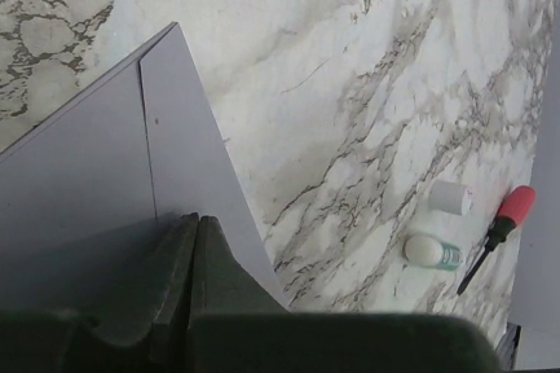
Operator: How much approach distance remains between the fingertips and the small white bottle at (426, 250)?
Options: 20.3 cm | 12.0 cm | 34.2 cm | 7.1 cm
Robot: 7.1 cm
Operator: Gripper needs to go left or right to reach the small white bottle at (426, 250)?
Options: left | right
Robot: right
